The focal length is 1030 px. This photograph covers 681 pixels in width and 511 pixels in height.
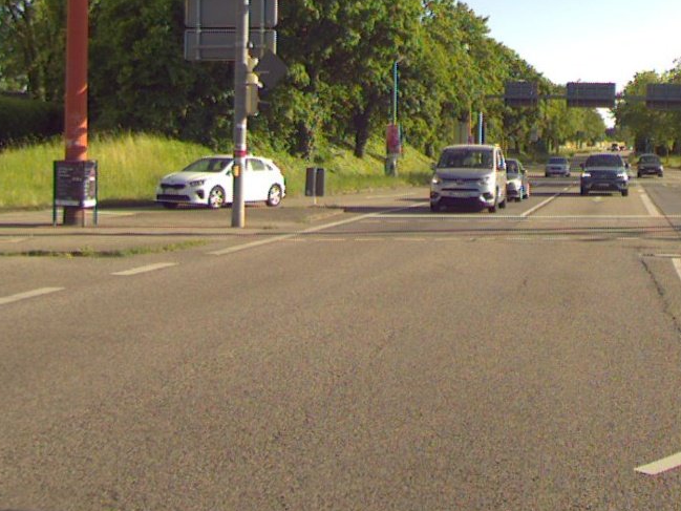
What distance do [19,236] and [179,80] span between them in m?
26.4

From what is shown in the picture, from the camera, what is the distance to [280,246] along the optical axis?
1514 cm

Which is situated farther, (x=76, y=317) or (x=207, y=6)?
(x=207, y=6)

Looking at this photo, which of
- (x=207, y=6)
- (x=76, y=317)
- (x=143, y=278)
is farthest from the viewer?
(x=207, y=6)

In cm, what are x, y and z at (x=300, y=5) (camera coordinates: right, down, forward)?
(-162, -966, 4097)

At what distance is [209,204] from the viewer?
24.0 meters

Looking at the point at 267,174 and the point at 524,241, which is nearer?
the point at 524,241

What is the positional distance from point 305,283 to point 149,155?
2534cm

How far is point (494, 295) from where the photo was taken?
10.1m

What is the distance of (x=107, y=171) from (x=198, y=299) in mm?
23504

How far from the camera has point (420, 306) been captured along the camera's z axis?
950cm

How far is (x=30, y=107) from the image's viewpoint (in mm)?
54518

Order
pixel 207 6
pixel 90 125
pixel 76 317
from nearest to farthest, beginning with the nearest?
pixel 76 317 → pixel 207 6 → pixel 90 125

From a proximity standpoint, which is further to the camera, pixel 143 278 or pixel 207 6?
pixel 207 6

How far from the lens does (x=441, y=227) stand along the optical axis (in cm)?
1861

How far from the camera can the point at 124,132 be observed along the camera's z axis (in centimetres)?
3825

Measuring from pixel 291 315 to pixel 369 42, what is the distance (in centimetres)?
3984

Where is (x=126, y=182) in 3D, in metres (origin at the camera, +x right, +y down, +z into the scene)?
(-6.26, -2.12, 30.71)

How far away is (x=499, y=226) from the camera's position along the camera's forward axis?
18.7 metres

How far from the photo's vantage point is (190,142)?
4084 centimetres

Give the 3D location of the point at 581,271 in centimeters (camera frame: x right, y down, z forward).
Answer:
(293, 17, 1249)

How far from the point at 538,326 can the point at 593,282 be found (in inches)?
117

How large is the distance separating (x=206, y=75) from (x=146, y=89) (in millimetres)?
2560
